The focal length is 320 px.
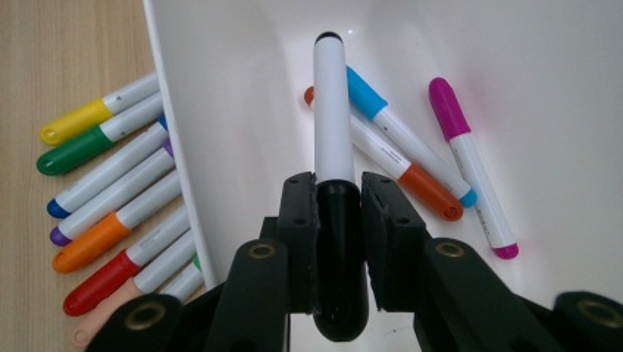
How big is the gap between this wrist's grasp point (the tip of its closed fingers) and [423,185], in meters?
0.114

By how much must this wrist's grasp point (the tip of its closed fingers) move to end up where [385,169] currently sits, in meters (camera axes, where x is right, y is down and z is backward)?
(0.042, -0.011, -0.104)

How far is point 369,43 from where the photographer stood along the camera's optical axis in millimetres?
249

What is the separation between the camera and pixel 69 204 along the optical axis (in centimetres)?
20.1

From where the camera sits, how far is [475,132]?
0.229m

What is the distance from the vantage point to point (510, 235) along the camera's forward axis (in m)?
0.213

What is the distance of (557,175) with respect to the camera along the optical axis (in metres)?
0.180

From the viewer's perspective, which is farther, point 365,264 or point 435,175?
point 435,175

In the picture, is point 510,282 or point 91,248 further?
point 510,282

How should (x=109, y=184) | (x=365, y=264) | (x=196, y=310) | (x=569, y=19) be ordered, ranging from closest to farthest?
(x=196, y=310), (x=365, y=264), (x=569, y=19), (x=109, y=184)

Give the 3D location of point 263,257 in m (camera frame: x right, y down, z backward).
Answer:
(-0.010, 0.018, -0.070)

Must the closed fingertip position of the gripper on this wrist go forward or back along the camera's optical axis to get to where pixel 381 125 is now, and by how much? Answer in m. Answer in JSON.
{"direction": "forward", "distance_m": 0.106}

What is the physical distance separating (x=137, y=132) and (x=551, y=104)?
0.260m

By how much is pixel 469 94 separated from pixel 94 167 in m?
0.268

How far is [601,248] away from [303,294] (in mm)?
178

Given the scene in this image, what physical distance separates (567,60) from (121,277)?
0.899ft

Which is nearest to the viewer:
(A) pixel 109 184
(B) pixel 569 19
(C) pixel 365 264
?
(C) pixel 365 264

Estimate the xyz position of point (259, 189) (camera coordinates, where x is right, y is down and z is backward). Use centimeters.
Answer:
(-3.5, 0.9, -21.6)

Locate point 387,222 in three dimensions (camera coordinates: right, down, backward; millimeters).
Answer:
(19, 11, -79)

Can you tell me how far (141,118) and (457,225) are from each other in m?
0.232

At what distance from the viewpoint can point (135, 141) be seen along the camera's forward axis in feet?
0.695

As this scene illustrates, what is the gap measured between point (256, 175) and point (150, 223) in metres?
0.078

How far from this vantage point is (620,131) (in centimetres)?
14.5

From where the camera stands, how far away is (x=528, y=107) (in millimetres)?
187

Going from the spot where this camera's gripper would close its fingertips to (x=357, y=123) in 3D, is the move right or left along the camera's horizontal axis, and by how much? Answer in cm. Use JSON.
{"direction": "right", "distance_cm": 2.3}

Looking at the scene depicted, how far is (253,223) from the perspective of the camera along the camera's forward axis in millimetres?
209

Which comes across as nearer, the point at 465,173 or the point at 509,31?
the point at 509,31
